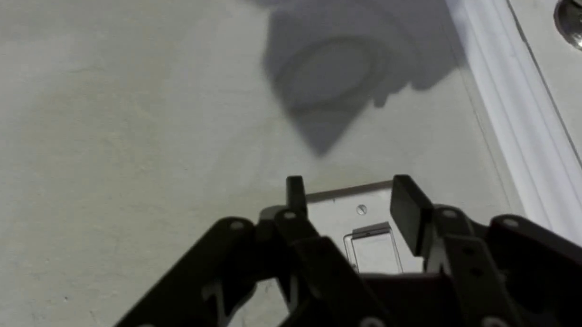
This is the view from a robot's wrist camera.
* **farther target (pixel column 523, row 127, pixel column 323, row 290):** pixel column 523, row 127
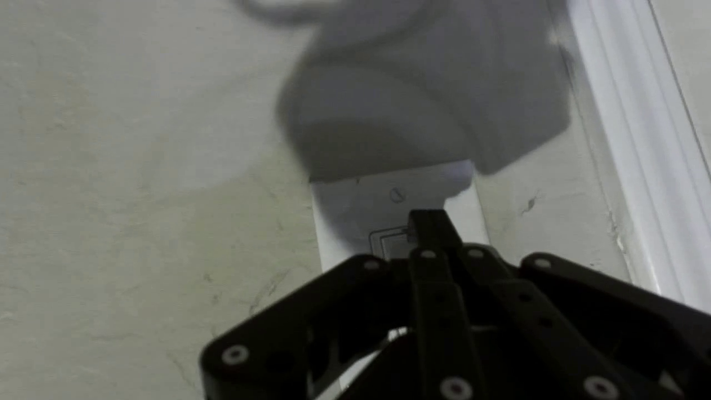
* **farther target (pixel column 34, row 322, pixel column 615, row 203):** pixel column 615, row 203
